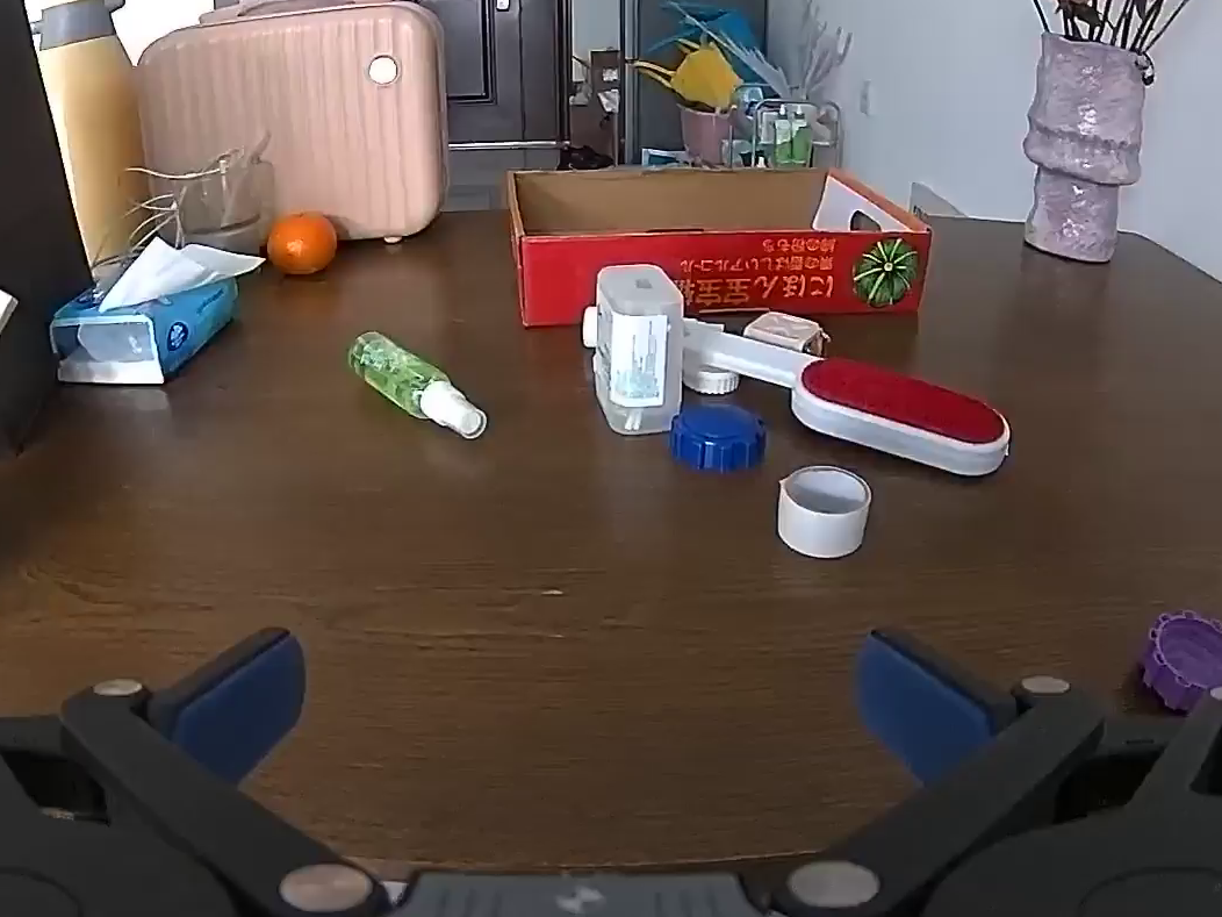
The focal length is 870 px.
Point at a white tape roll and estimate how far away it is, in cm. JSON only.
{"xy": [822, 509], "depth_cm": 42.8}
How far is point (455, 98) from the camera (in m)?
4.889
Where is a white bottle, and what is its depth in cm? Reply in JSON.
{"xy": [635, 299], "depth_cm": 48.7}
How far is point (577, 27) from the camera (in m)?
4.691
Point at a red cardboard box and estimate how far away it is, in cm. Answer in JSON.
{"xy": [797, 242], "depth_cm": 63.8}
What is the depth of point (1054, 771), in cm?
7.1
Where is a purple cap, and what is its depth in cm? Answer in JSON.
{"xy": [1191, 656], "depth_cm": 30.6}
